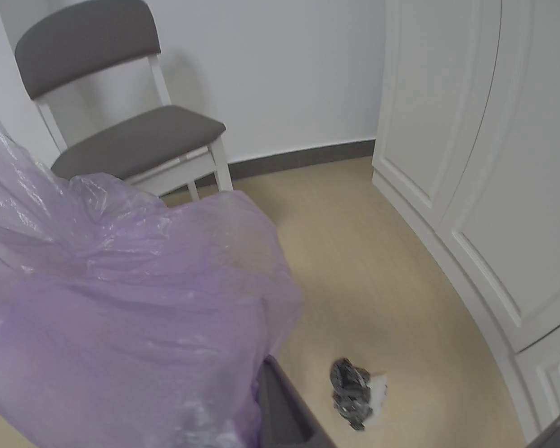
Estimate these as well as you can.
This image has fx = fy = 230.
The distance between the lens and the spot at pixel x=38, y=143 is 17.9 inches.
The depth gap between the spot at pixel x=164, y=47 and the farther spot at pixel x=359, y=119 is 14.8 inches.
The spot at pixel x=213, y=66 and the spot at pixel x=380, y=141 sit about 26.2 inches from each other.
Between the spot at pixel x=213, y=66 and the spot at pixel x=392, y=319, the object deeper in the scene is the spot at pixel x=213, y=66.
